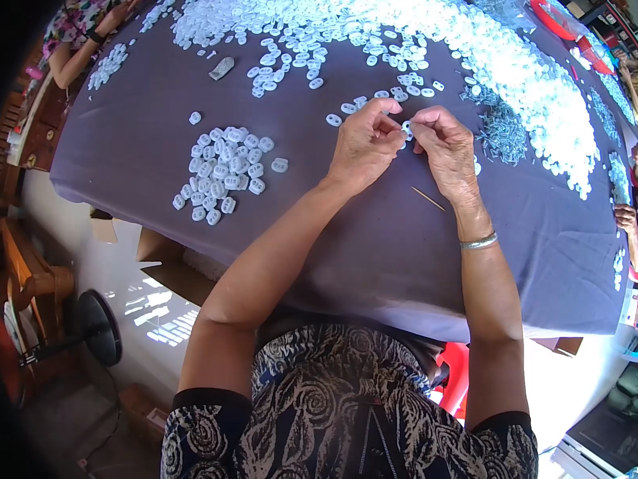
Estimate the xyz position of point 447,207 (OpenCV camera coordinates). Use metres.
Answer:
(0.177, -0.046, 0.308)

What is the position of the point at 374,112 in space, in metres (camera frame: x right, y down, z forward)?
(0.060, -0.148, 0.252)

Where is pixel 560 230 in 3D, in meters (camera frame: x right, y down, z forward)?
(0.452, -0.021, 0.295)

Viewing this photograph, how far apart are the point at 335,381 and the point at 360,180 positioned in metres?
0.230

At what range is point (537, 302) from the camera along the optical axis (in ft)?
0.984

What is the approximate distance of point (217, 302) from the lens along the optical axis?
264 millimetres

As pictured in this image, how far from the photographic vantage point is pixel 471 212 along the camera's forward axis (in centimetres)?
25.3

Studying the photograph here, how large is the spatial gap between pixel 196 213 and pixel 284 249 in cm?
15.8

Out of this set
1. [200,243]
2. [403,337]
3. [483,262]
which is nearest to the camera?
[483,262]

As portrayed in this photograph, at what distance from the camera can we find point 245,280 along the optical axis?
265 mm

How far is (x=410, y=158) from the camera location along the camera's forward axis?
0.306 m

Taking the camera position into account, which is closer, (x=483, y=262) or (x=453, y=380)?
(x=483, y=262)

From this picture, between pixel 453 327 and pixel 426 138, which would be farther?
pixel 453 327

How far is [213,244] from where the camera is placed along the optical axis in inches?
12.96

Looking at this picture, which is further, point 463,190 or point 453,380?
point 453,380

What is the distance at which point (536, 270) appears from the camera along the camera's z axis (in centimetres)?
29.8

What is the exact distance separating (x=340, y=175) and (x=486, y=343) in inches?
11.41

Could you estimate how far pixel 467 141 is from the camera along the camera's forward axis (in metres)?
0.232

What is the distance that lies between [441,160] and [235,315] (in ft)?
0.960

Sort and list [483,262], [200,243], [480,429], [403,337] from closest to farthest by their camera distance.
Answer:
[480,429] → [483,262] → [200,243] → [403,337]

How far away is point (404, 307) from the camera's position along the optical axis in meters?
0.322

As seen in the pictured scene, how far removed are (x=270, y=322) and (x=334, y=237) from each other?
205 millimetres

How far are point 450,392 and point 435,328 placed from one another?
0.467 ft
